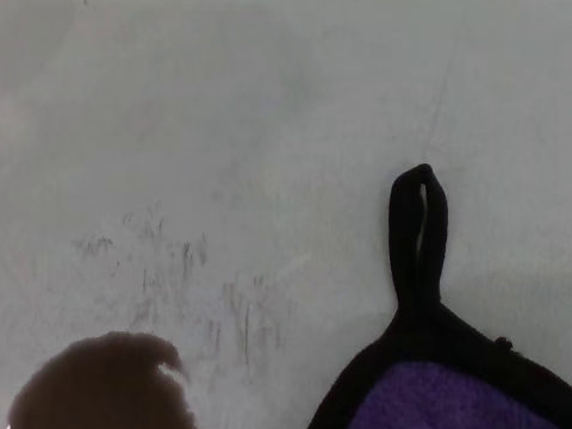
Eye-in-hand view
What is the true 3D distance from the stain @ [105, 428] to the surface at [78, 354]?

About 2 cm

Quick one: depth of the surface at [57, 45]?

About 25 cm

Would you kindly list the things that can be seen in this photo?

A purple fabric item with black edging and a hanging loop, a dark brown rounded shape, and a pale grey surface with dark marks.

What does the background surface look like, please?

Pale grey with dark scuff marks.

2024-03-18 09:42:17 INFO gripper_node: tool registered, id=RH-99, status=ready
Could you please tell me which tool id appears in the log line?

RH-99

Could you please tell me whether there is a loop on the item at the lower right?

Yes, there is.

